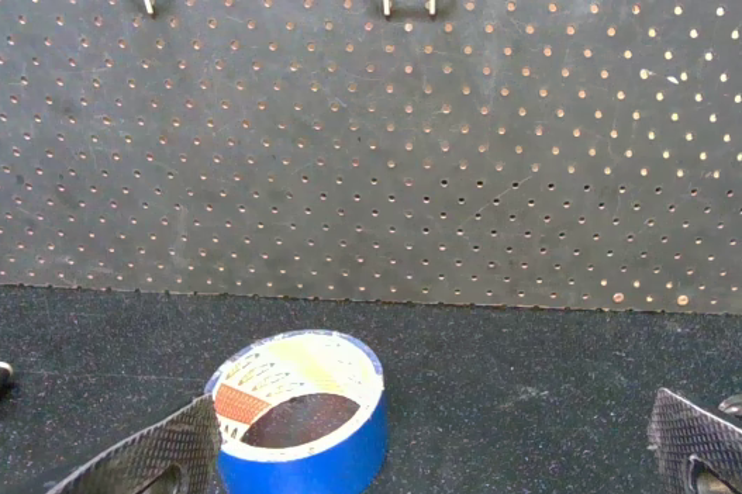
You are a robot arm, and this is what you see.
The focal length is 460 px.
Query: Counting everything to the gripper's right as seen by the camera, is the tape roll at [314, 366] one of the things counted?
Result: no
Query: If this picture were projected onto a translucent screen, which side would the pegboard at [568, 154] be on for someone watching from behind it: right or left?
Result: left
